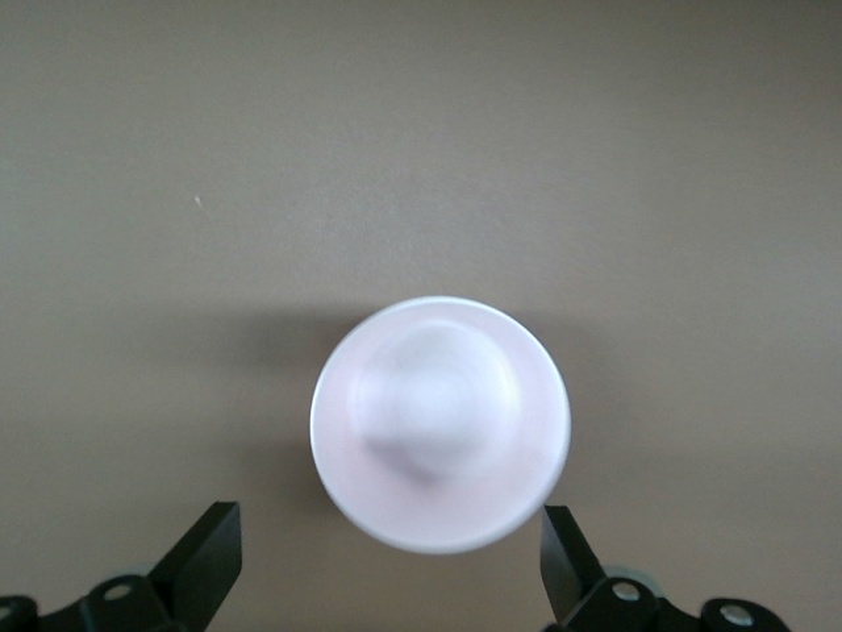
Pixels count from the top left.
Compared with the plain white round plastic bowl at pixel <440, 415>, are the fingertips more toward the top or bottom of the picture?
Bottom
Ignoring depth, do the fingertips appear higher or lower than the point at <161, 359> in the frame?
Lower
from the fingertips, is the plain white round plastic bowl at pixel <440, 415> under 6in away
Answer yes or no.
Yes
